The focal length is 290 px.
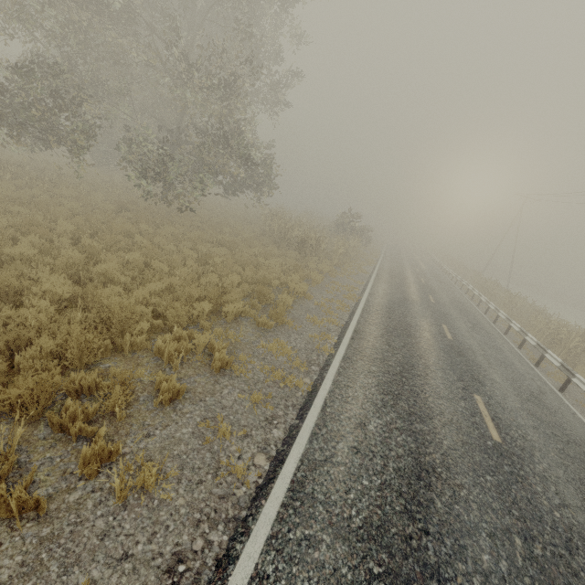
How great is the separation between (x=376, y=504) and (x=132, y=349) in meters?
4.87

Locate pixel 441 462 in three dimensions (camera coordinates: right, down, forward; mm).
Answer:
(2541, 2901, 5004)

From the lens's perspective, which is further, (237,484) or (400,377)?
(400,377)

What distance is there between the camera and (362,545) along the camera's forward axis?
11.1 ft

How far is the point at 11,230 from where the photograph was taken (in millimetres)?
8156

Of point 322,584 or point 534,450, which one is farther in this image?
point 534,450

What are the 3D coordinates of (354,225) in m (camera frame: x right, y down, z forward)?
(5.90, -6.42, 27.95)

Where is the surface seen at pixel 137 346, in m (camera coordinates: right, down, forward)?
(-3.00, 1.05, 5.67)

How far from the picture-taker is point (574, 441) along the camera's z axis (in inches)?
284

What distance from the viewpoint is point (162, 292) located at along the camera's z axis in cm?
821

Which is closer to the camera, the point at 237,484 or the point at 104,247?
the point at 237,484

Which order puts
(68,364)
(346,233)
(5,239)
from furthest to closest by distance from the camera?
(346,233) > (5,239) > (68,364)

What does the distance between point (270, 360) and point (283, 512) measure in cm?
338

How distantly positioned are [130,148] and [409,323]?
15.7 meters

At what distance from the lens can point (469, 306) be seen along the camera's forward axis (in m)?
19.6

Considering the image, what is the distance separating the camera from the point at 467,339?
1215cm

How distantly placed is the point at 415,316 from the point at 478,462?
814cm

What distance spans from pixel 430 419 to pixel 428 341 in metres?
4.84

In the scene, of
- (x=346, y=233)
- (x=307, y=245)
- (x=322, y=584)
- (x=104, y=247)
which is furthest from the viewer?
(x=346, y=233)

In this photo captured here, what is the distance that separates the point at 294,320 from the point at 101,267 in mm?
5467

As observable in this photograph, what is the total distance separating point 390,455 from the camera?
482 cm
